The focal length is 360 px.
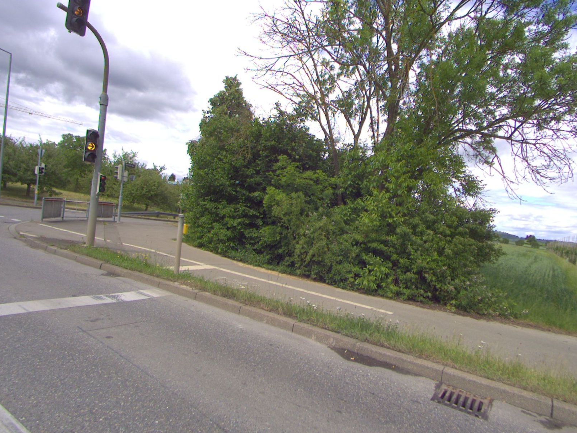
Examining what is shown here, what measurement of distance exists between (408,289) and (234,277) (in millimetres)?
4857

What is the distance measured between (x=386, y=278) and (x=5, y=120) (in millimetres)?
29591

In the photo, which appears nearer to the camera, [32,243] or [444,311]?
[444,311]

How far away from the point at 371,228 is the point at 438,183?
2.35 metres

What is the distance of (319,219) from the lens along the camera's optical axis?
1117cm

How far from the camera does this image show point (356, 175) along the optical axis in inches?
544

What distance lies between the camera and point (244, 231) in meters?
12.9

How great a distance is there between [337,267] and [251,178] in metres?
5.09

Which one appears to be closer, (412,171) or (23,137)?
(412,171)

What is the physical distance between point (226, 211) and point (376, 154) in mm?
5999

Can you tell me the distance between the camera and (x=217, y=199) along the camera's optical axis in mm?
14759

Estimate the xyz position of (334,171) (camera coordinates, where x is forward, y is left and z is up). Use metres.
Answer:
(14.00, -1.84, 1.72)

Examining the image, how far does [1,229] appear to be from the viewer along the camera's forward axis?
41.5 ft

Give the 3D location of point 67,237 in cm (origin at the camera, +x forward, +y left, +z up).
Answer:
(1235, 731, -70)

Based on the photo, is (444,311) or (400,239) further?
(400,239)

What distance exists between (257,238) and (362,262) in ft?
13.7

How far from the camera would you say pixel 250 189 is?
14459 mm

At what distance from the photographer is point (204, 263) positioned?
1098 centimetres

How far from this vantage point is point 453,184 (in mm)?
11854

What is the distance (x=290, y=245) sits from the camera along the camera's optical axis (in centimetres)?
1183

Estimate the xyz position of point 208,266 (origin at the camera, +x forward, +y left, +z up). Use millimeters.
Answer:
(10634, 2346, -1408)

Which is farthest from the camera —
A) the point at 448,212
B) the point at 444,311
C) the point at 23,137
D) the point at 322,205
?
the point at 23,137

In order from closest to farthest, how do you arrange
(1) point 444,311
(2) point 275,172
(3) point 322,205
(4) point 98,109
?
(1) point 444,311, (4) point 98,109, (3) point 322,205, (2) point 275,172
